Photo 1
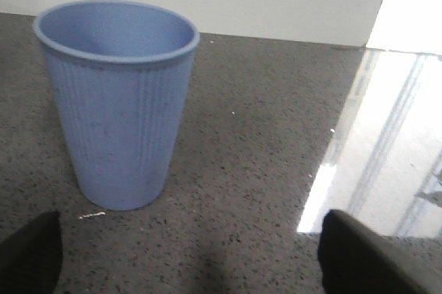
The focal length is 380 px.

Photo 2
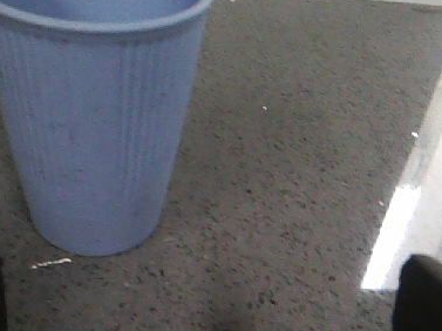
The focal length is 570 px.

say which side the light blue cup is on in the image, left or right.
left

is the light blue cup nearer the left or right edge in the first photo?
left

